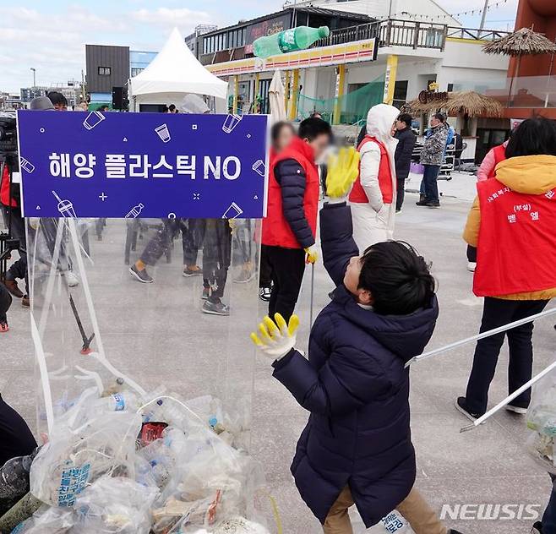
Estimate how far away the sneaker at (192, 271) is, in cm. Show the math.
Edge pixels: (182, 272), (201, 270)
Real size across the line of sight ≈ 8.4 cm
Apparent size = √((201 - 182)² + (272 - 270)²) = 19 px
Focal length ≈ 540 px
Depth = focal length × real size / apparent size = 540 × 8.4 / 19 = 238.7 cm
